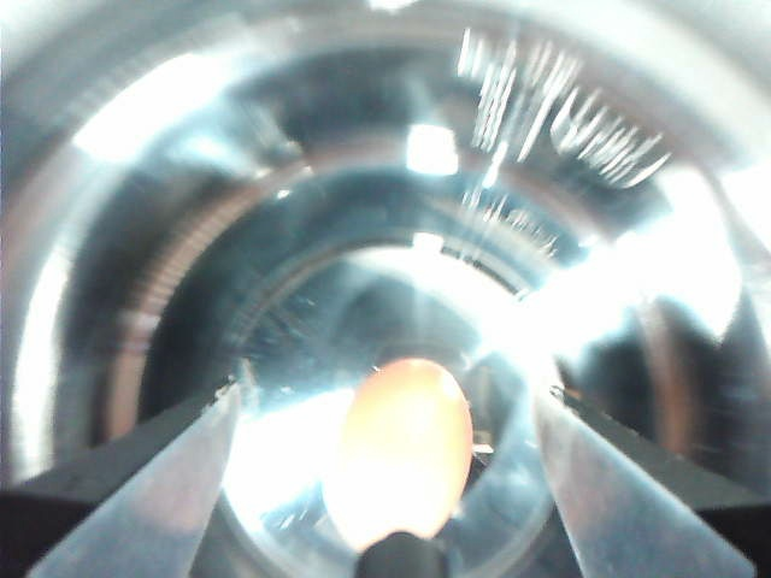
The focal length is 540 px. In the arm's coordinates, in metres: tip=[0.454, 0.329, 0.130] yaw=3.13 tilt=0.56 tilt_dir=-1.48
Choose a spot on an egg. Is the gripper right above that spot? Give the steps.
Egg: pixel (398, 472)
Going straight down, the gripper lands at: (405, 390)
Error right in the picture ~ -0.002 m
Error up in the picture ~ -0.028 m
Picture right, in the arm's axes = (cos(yaw), sin(yaw)) = (cos(3.13), sin(3.13)) = (-1.000, 0.012)
Picture up, in the arm's axes = (-sin(yaw), cos(yaw)) = (-0.012, -1.000)
Move = error right * picture right + error up * picture up = -0.002 * (-1.000, 0.012) + (-0.028) * (-0.012, -1.000) = (0.002, 0.028) m
Target = tip + move = (0.454, 0.329) + (0.002, 0.028) = (0.456, 0.357) m
Length of the move = sqrt(0.002**2 + 0.028**2) = 0.028 m
Lined up (within 0.02 m)? 0.028 >= 0.02, so no
